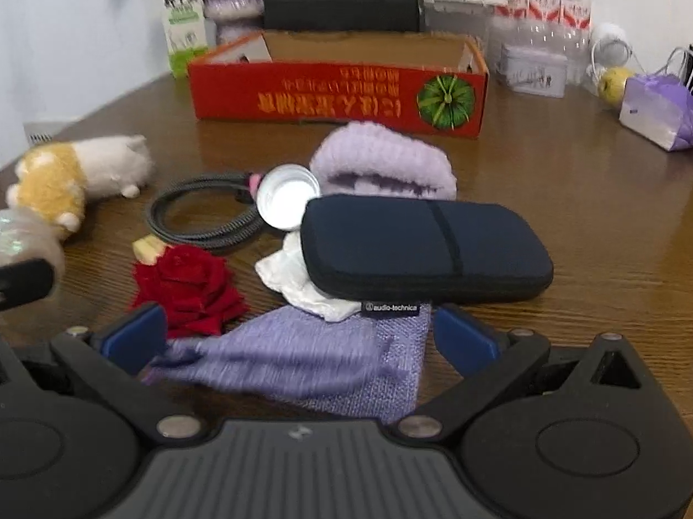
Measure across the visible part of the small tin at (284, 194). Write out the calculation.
Physical size ≈ 4.4 cm
Edge pixels: (267, 223), (303, 166)
Apparent size = √((303 - 267)² + (223 - 166)²) = 67 px
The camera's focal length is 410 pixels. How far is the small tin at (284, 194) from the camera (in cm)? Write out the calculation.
Distance from the camera = focal length · physical size / apparent size = 410 · 4.4 / 67 = 26.9 cm
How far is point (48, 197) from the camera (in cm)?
25.2
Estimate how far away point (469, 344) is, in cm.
10.5
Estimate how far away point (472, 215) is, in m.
0.219
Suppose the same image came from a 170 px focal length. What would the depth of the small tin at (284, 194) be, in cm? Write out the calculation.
Distance from the camera = focal length · physical size / apparent size = 170 · 4.4 / 67 = 11.2 cm
